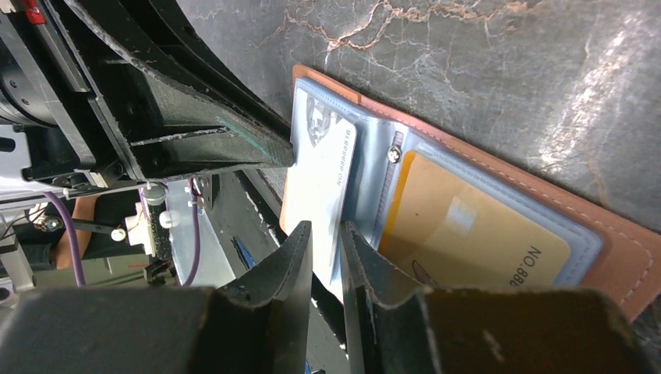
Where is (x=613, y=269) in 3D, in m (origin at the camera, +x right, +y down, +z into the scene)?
(0.063, 0.018, 0.074)

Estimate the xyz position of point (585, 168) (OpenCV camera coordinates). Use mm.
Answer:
(60, -5, 78)

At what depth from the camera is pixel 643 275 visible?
71mm

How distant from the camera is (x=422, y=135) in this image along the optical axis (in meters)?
0.11

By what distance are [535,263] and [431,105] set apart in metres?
0.06

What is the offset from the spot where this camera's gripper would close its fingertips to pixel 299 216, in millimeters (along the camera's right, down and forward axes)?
(-15, -2, 37)

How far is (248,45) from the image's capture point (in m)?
0.23

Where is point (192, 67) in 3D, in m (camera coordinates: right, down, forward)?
(-0.068, -0.060, 0.166)

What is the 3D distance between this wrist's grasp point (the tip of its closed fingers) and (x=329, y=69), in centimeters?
7.3

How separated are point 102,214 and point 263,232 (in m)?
1.33

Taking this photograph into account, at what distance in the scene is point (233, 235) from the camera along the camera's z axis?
0.33 meters

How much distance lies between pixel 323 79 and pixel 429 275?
3.84 inches

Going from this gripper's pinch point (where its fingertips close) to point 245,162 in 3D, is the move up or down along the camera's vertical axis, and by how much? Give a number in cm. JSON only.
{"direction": "up", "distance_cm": 3.1}

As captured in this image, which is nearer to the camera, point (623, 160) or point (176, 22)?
point (623, 160)

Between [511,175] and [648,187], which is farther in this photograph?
[511,175]

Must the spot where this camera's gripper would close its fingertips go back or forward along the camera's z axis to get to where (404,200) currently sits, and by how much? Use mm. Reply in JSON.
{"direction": "back", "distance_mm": 28}

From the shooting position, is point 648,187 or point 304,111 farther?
point 304,111

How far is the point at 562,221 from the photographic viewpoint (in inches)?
3.12

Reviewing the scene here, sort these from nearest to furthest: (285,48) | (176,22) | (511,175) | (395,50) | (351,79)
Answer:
(511,175), (395,50), (351,79), (176,22), (285,48)

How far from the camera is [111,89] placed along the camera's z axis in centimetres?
15.2

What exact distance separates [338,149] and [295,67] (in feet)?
0.21

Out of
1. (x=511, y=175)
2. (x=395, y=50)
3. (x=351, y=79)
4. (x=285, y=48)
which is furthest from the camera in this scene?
(x=285, y=48)

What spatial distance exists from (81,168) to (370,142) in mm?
144

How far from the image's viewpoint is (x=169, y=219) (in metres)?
0.77

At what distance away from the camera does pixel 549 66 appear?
80 mm

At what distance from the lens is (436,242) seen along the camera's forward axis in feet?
0.37

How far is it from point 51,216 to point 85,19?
4.512 ft
